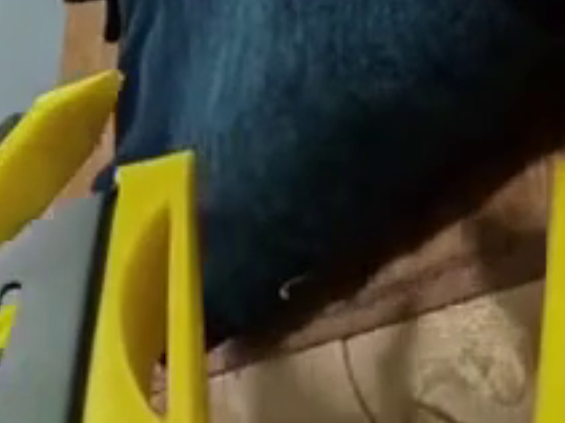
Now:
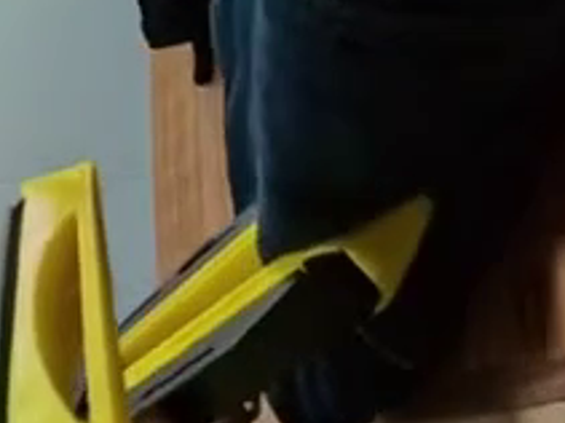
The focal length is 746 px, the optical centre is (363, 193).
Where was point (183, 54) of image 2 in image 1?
[97, 11]
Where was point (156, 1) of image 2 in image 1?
out of view
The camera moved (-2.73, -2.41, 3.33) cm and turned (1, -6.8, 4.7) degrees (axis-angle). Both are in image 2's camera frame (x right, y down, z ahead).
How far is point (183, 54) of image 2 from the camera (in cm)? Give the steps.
In image 1: (97, 11)
Lens distortion: too large to triangulate
Estimated depth ≈ 122.9 cm
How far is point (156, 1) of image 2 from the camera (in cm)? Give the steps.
In image 1: out of view, so can't triangulate
Estimated depth ≈ 101.2 cm
